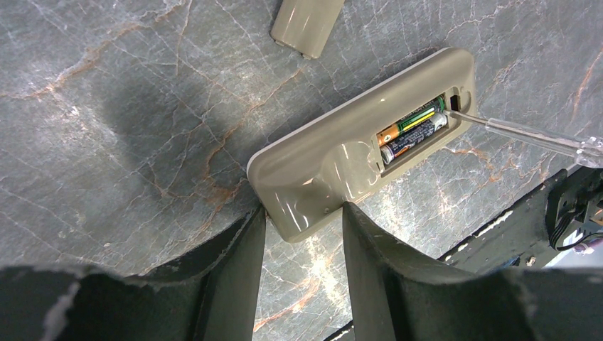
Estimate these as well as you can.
Q1. In the actual world, point x=55, y=63 is how far from point x=432, y=31? In centimeters, please. Just the number.
A1. 16.6

Q2. What is the depth value of point x=302, y=187? In centimeters, please. Just the number.
A2. 13.3

Q3. Point x=505, y=100 is how far from the camera? In centimeters, please. Just the number.
A3. 21.0

